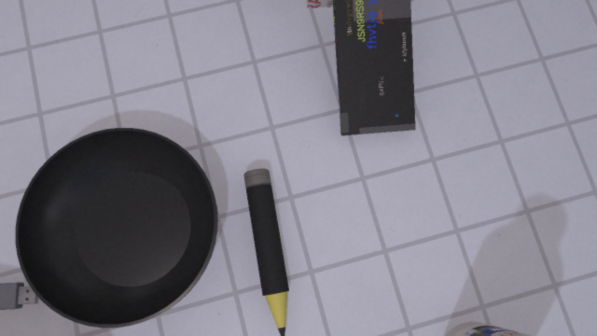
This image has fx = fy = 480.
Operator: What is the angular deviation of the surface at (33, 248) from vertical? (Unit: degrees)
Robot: 20°
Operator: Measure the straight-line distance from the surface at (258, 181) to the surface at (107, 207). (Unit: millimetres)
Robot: 113 millimetres
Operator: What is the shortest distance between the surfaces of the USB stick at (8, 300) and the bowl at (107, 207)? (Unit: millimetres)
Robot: 18 millimetres
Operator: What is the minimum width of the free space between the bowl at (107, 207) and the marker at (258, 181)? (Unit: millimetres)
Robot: 24 millimetres
